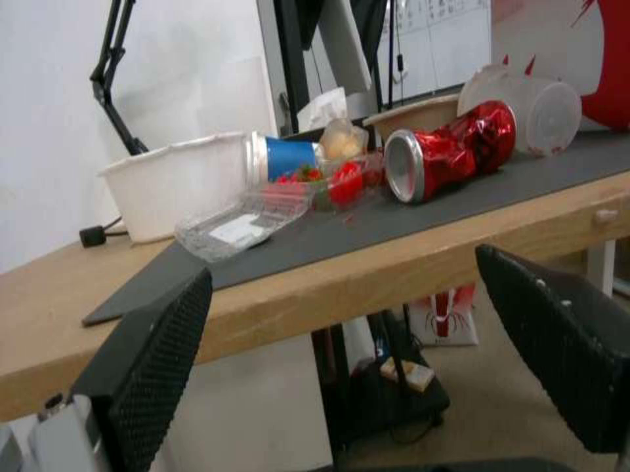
> Depth reading at the spot at pixel (460, 439) in mm? Roughly is fine.
1025
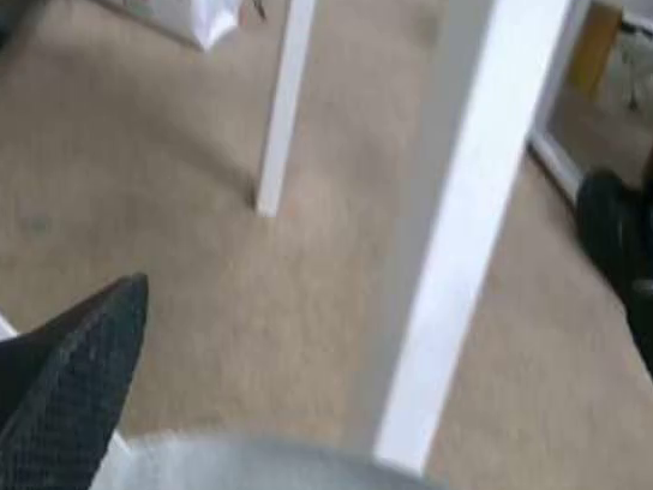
> Depth reading at the spot at pixel (503, 138) in mm? Roughly is fine.
199
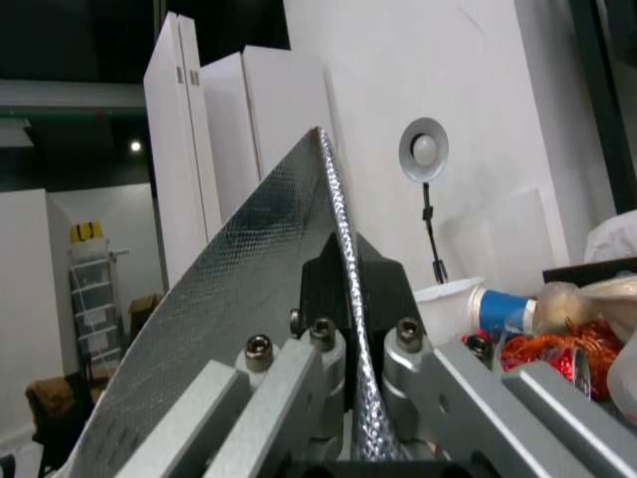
> Depth reading at the spot at pixel (58, 406) in mm? Roughly is fine.
2141
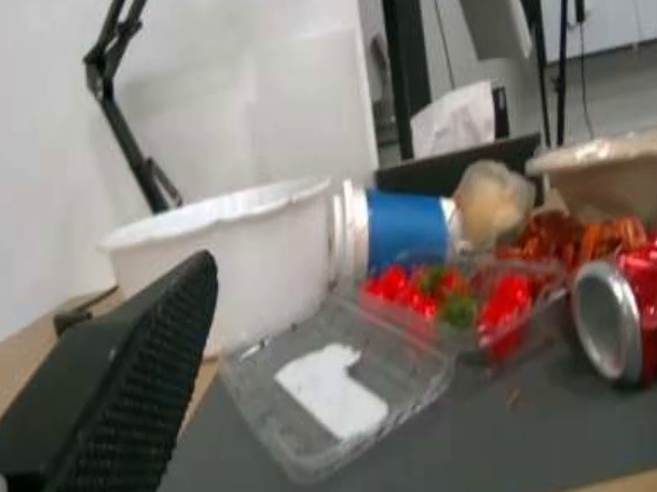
> Depth reading at the spot at pixel (506, 283) in mm? Roughly is fine.
374
